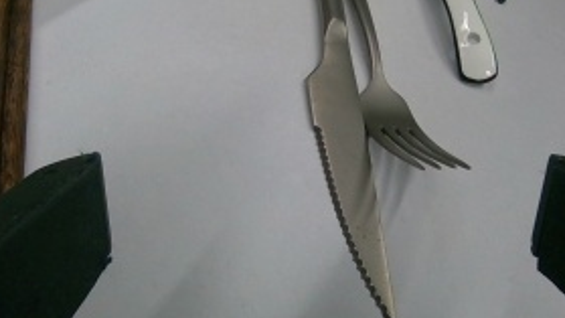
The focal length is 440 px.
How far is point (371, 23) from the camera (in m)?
0.209
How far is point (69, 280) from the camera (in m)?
0.077
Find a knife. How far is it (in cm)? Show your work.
Location: (333, 92)
Endpoints: (312, 120), (360, 111)
Size in pixels = √((360 − 312)² + (120 − 111)²) = 49 px
Physical size ≈ 2.0 cm
Distance = focal length × physical size ÷ size in pixels = 440 × 2.0 ÷ 49 = 18.0 cm
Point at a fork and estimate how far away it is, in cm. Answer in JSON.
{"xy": [393, 128], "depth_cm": 17.4}
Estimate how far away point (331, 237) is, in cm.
14.5
